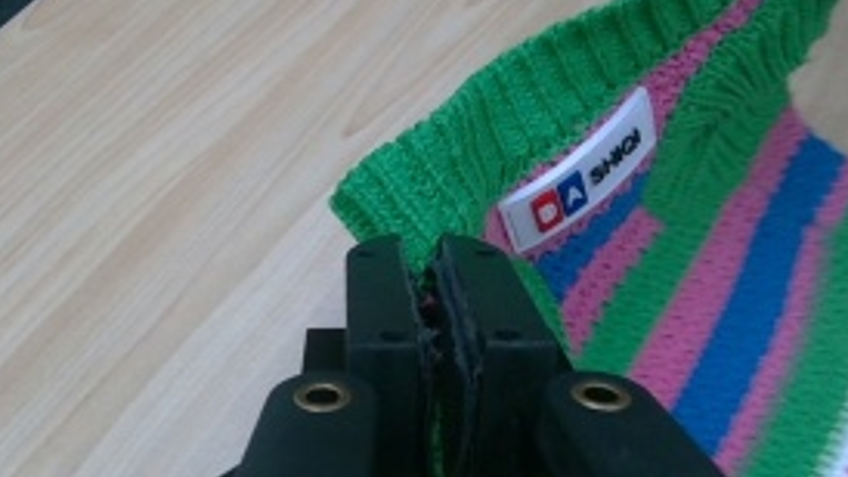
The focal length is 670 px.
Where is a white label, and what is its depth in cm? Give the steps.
Position in the image: (561, 196)
Endpoints: (509, 236), (652, 118)
Size in the image = √((652 − 509)² + (236 − 118)²) = 185 px
Physical size ≈ 3.8 cm
Depth = focal length × physical size / size in the image = 670 × 3.8 / 185 = 13.8 cm
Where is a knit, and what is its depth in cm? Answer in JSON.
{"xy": [796, 289], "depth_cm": 17.4}
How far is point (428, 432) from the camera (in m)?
0.087
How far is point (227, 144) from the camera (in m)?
0.242
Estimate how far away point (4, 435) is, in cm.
19.9
